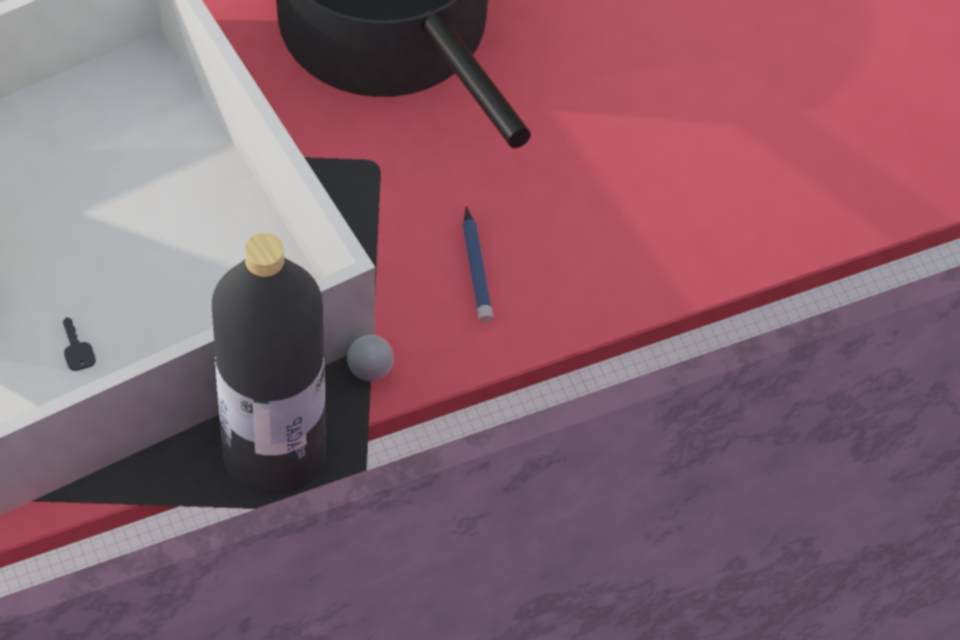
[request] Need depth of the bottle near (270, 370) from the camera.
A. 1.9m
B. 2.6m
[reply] B
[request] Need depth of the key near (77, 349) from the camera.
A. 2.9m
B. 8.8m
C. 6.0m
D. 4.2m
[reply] A
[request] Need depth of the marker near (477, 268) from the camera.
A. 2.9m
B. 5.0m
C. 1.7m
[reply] A
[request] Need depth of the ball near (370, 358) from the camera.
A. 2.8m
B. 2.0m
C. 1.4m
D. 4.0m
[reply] A
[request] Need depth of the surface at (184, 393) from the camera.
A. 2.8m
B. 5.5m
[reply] A
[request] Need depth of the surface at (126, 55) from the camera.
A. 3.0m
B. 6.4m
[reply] A
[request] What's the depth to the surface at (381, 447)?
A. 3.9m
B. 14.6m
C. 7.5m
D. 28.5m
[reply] A
